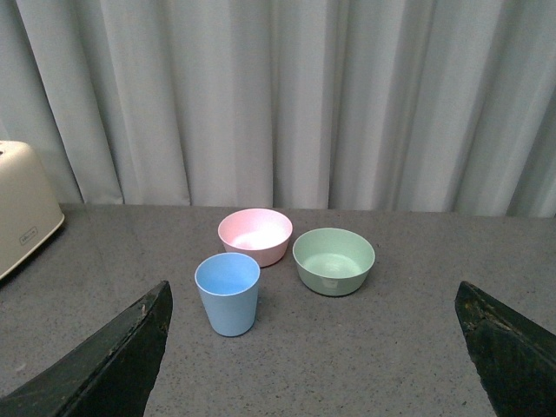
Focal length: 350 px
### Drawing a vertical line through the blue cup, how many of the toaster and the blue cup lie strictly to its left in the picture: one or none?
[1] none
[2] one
2

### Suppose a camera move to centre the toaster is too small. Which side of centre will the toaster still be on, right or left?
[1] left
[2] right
1

